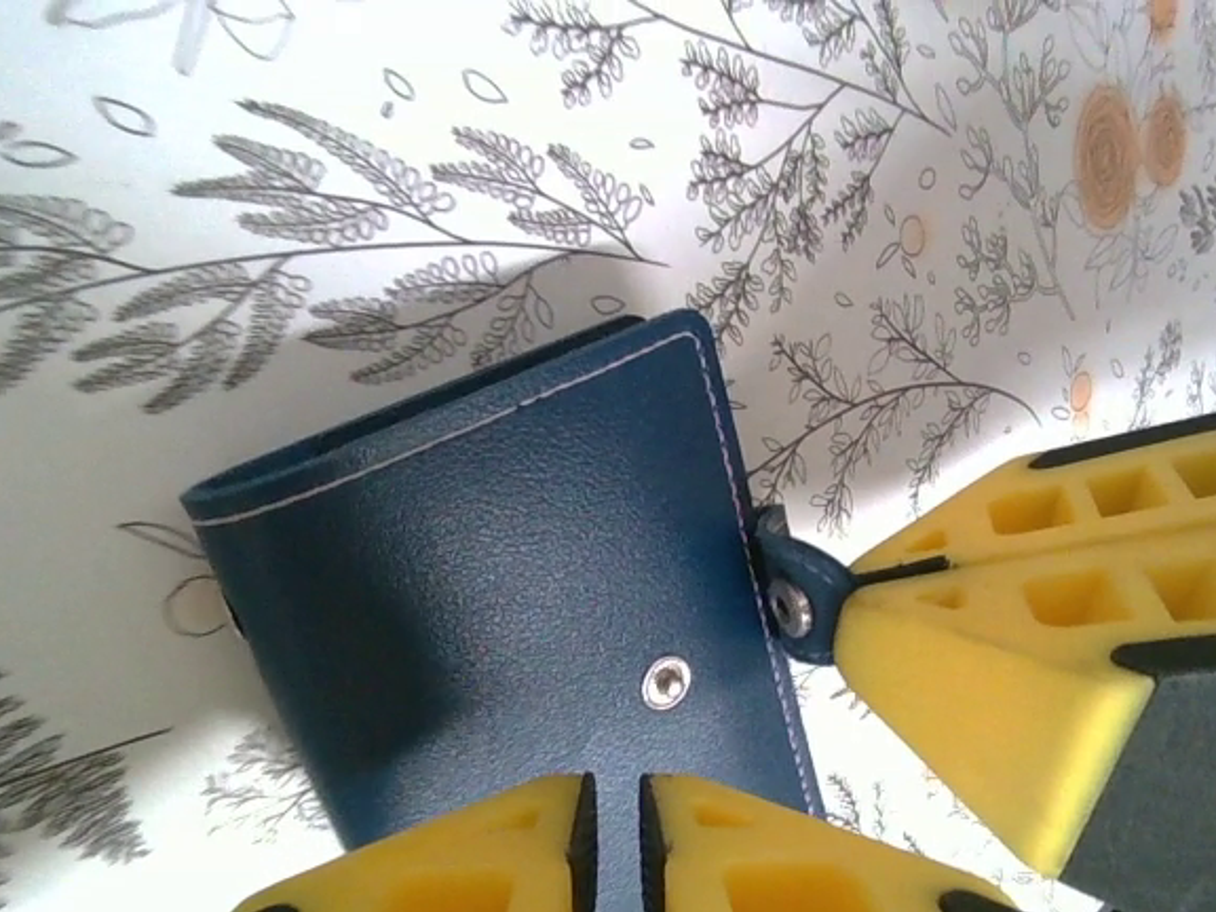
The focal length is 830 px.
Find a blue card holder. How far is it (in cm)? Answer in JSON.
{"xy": [492, 585], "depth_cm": 10.7}
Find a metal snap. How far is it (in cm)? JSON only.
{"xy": [666, 687], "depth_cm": 12.5}
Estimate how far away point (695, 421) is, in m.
0.12
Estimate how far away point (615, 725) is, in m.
0.12
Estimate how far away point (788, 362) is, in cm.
16.3
